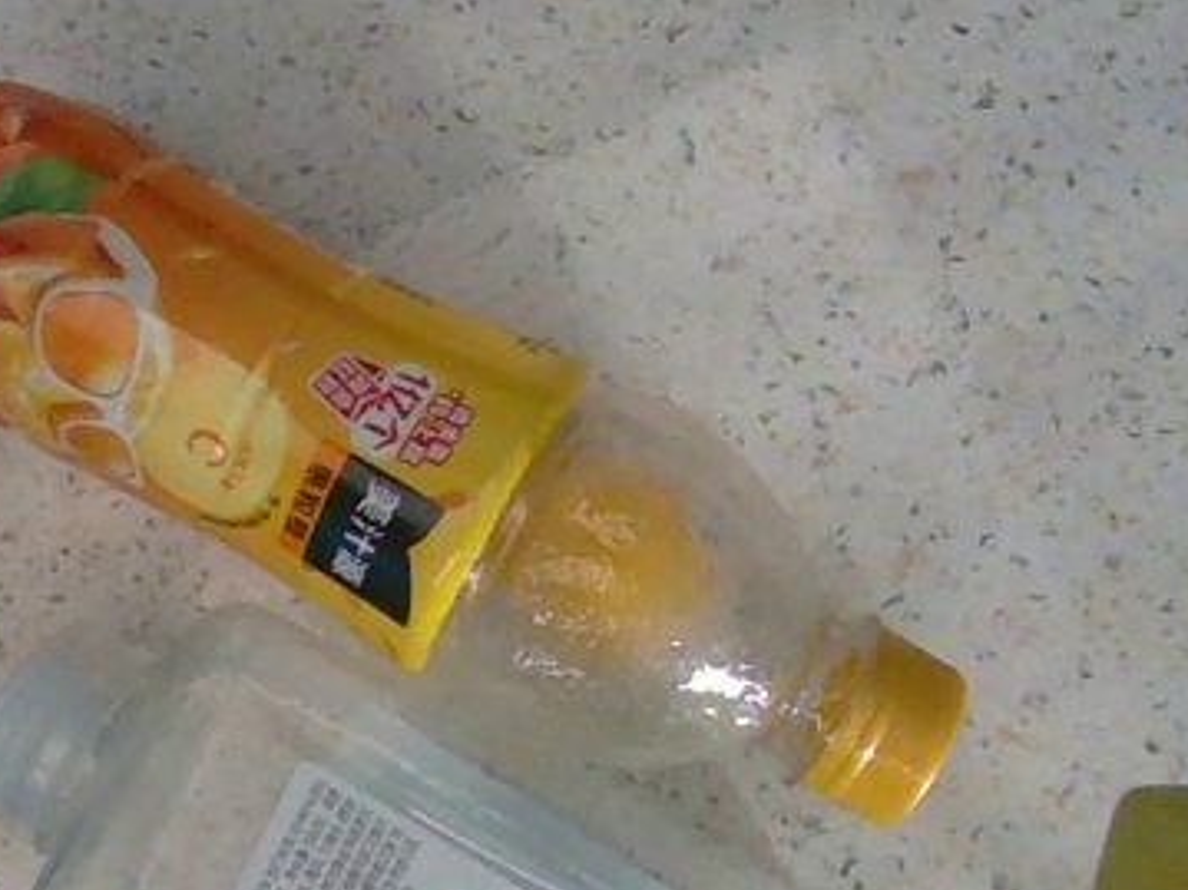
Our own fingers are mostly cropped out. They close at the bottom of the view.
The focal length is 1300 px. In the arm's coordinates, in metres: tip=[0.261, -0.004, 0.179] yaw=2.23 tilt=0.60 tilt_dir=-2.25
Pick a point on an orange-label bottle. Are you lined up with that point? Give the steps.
Orange-label bottle: pixel (64, 276)
Going straight down, the gripper lands at: (564, 681)
Gap right in the picture ≈ -0.083 m
Gap up in the picture ≈ 0.067 m
Picture right, in the arm's axes = (cos(yaw), sin(yaw)) = (cos(2.23), sin(2.23)) = (-0.612, 0.790)
Picture up, in the arm's axes = (-sin(yaw), cos(yaw)) = (-0.790, -0.612)
Move = gap right · picture right + gap up · picture up = -0.083 · (-0.612, 0.790) + 0.067 · (-0.790, -0.612) = (-0.002, -0.107) m
Goal = tip + move = (0.261, -0.004) + (-0.002, -0.107) = (0.259, -0.111) m
Distance to move = √((-0.002)² + (-0.107)²) = 0.107 m
Lined up (within 0.02 m)? 0.107 ≥ 0.02, so no
